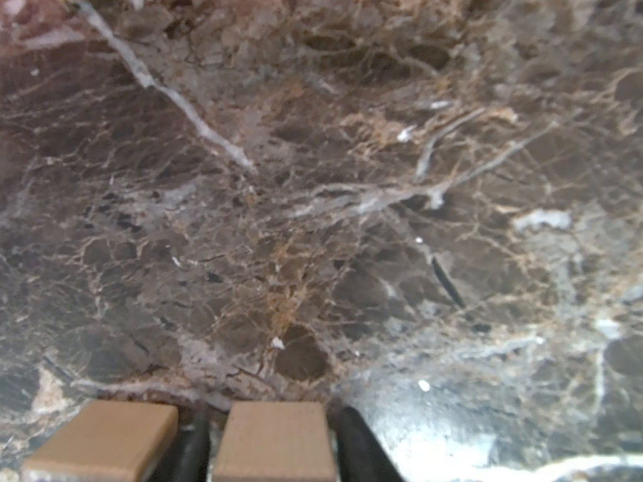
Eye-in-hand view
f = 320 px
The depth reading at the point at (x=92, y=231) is 4 inches.
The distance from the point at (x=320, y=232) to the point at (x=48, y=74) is 4 inches.
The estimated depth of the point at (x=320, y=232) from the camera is 4 inches.
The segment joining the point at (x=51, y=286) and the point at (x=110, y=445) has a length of 2 inches.
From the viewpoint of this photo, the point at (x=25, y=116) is 3 inches away.
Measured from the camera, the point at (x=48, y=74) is 3 inches away.
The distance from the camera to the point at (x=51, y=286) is 4 inches.
